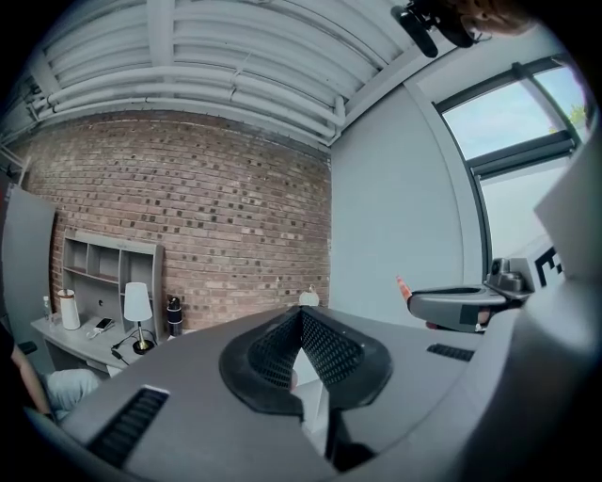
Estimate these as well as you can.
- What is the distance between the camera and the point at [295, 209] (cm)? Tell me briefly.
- Relative to the camera, the point at [295, 209] sits at a depth of 122.7 cm.
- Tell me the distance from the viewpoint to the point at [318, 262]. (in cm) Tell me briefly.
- The distance between the lens and the point at [318, 262] is 128.9 cm.
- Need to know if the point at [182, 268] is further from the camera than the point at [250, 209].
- no
